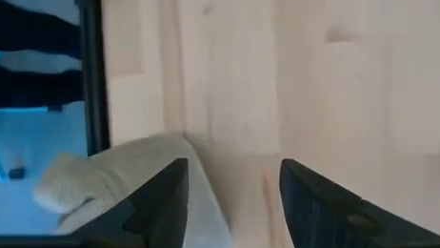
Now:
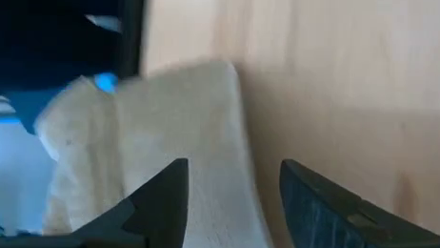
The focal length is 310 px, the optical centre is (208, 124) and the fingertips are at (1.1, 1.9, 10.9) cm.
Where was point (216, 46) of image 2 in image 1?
[167, 125]
